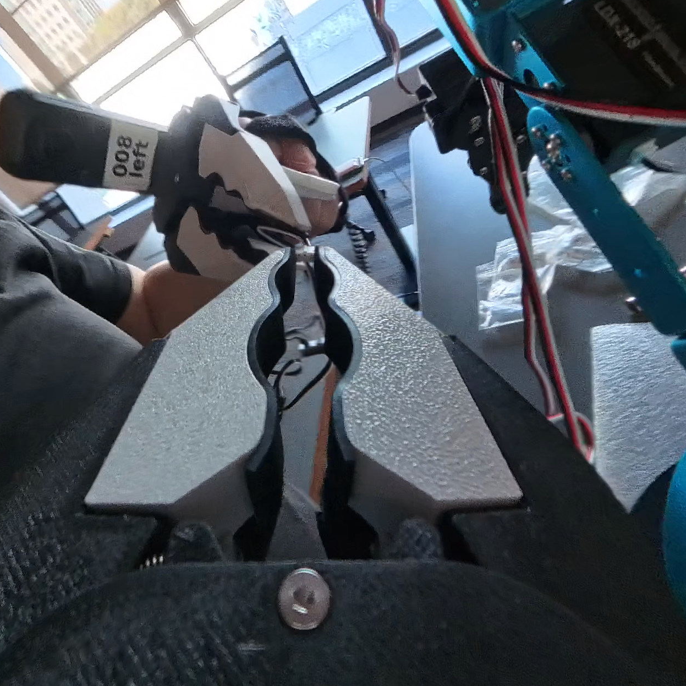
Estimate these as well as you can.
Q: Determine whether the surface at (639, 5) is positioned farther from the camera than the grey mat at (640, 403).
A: no
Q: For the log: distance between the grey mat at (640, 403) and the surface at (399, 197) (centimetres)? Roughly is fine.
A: 242
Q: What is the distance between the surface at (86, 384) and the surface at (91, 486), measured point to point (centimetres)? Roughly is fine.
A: 21
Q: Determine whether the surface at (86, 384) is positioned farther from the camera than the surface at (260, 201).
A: yes
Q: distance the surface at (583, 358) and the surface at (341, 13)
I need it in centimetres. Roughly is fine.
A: 345
